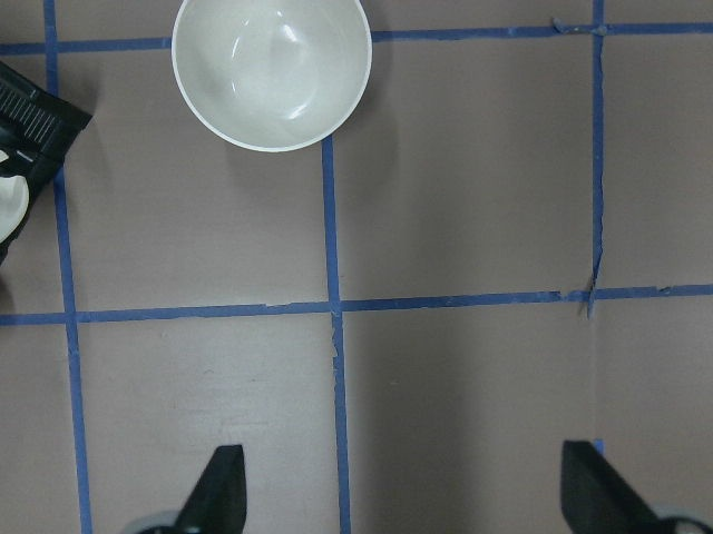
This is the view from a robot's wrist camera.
Q: displacement to the white bowl at (271, 71), fingertip origin, gripper axes
A. left 0.091 m / down 0.194 m / forward 0.308 m
B. right 0.091 m / up 0.194 m / forward 0.308 m
C. left 0.091 m / up 0.194 m / forward 0.308 m
D. right 0.091 m / down 0.194 m / forward 0.308 m
A: C
